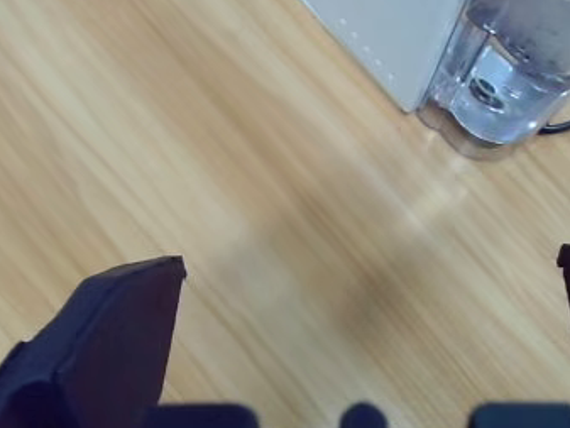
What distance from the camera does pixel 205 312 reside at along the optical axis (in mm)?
299

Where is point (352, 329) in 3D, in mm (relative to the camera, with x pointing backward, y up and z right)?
(-294, -69, 40)

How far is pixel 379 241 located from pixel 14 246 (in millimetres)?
213

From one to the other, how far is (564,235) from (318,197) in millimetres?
166

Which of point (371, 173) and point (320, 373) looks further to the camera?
point (371, 173)

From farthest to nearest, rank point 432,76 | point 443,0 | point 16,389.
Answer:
1. point 432,76
2. point 443,0
3. point 16,389

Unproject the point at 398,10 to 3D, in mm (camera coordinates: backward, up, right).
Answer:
(-290, 111, 63)

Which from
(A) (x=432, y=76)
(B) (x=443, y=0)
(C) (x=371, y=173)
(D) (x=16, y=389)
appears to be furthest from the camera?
(C) (x=371, y=173)

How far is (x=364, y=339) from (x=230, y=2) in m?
0.245

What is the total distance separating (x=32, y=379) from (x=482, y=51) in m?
0.259

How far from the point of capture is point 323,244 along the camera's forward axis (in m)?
0.313

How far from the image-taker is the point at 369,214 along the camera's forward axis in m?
0.321

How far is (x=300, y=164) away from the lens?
33.2 centimetres

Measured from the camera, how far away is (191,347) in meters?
0.291

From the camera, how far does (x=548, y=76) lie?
9.88 inches

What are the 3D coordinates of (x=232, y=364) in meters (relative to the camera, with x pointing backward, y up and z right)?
(-0.288, -0.086, -0.030)

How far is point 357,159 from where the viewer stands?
33.4cm

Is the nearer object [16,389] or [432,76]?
[16,389]

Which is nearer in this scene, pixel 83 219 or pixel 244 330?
pixel 244 330

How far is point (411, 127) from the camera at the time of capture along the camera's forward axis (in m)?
0.343

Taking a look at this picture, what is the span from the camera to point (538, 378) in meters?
0.282

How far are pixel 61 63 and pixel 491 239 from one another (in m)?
0.295

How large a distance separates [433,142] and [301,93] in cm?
9.4
